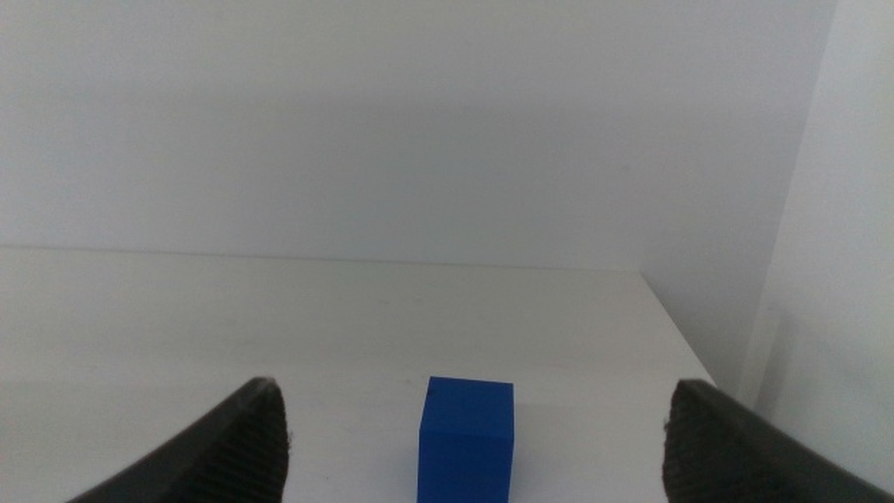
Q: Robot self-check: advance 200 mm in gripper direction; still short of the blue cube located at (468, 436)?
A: no
